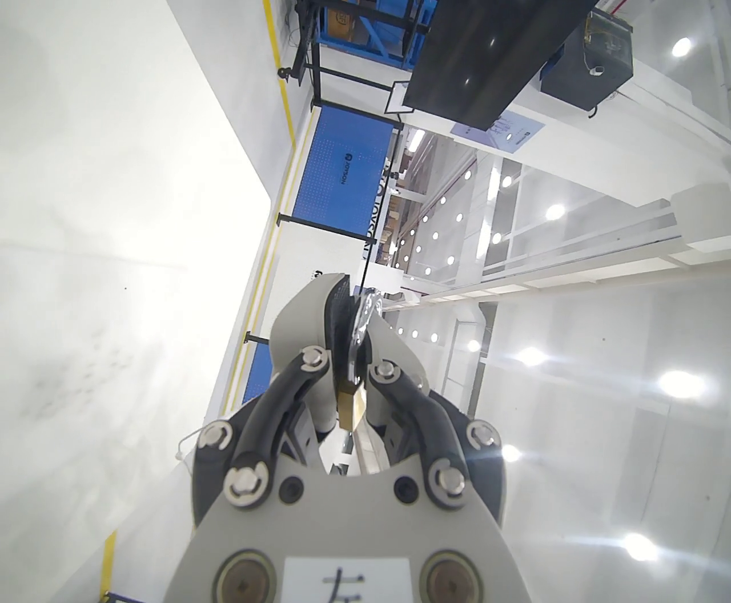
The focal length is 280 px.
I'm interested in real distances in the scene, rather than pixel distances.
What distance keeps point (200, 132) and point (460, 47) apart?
7.424 feet

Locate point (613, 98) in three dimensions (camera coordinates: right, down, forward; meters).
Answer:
(2.751, -2.171, 2.609)

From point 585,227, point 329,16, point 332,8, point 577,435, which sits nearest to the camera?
point 332,8

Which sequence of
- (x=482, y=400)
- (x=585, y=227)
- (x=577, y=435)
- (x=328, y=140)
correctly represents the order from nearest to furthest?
(x=328, y=140) < (x=577, y=435) < (x=585, y=227) < (x=482, y=400)

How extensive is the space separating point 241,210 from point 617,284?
5957 mm

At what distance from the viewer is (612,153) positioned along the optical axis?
2.743 m

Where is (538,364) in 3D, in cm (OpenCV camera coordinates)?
(353.2, 120.2, 514.7)

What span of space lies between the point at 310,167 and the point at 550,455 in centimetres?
601.3

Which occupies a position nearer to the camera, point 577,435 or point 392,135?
point 392,135

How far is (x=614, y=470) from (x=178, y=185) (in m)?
5.972

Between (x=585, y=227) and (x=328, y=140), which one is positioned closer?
(x=328, y=140)

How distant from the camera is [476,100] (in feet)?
6.908

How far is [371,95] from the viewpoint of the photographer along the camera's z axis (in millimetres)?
2996

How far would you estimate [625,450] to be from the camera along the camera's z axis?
12.149ft

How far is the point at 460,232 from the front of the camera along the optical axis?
301.19 inches

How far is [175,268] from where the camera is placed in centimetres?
33.5

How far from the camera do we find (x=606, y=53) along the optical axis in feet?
6.434

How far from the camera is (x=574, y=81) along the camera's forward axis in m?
2.326

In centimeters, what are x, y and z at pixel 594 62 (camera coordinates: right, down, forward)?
(204.9, -204.7, 206.6)

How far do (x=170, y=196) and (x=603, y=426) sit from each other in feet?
19.371

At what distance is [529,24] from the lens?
56.91 inches

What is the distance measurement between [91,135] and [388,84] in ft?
11.057

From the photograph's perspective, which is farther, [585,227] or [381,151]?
[585,227]
